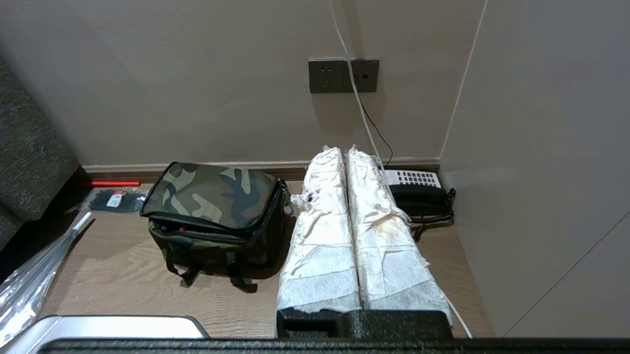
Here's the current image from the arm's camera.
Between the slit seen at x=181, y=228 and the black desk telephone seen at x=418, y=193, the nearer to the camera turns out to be the slit.
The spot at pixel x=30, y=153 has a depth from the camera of 81.2 cm.
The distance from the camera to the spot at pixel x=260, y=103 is 85.9 cm.
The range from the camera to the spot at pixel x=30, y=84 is 81.6 cm.
